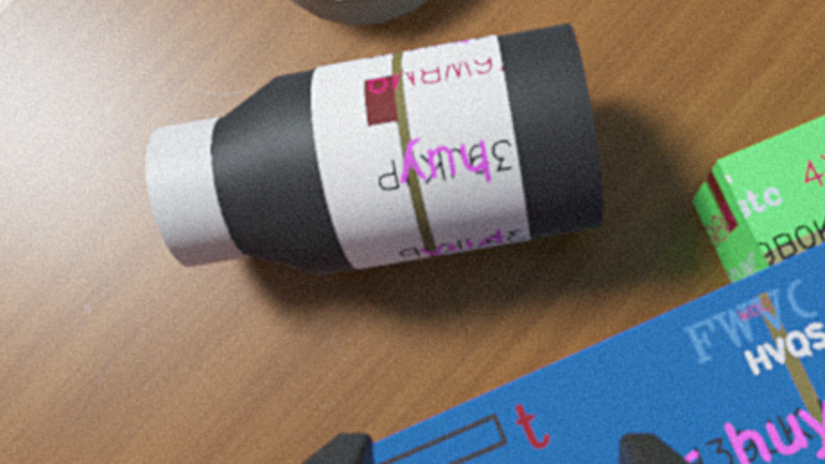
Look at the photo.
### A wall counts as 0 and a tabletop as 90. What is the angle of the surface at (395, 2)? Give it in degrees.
Approximately 0 degrees.

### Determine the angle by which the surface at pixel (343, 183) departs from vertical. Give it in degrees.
Approximately 65 degrees.

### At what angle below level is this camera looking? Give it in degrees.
Approximately 75 degrees.

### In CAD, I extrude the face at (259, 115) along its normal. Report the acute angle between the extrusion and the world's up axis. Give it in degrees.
Approximately 33 degrees.

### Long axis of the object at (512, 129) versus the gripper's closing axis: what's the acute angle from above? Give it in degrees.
Approximately 9 degrees.

